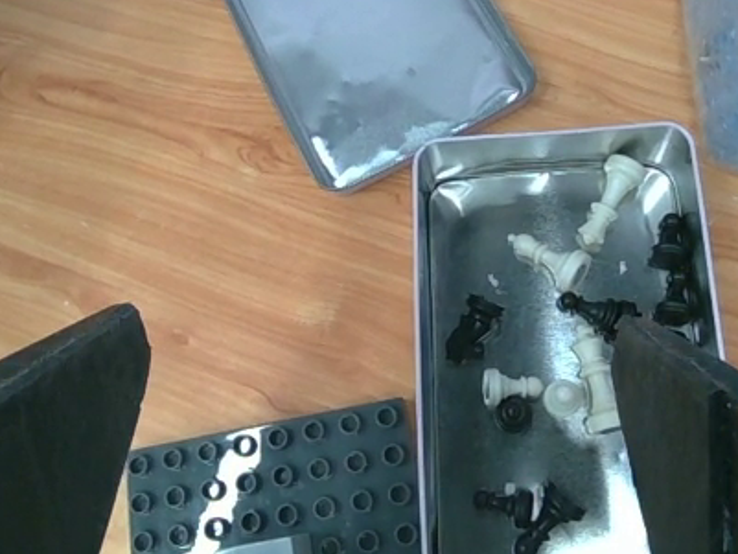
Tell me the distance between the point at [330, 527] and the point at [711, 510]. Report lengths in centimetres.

approx 25.8 centimetres

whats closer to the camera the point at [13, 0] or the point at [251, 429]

The closer one is the point at [251, 429].

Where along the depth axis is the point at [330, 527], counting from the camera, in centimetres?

33.9 centimetres, roughly.

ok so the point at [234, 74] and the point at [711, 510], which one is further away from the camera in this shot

Looks like the point at [234, 74].

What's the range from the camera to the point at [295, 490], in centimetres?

Its depth is about 34.6 centimetres.

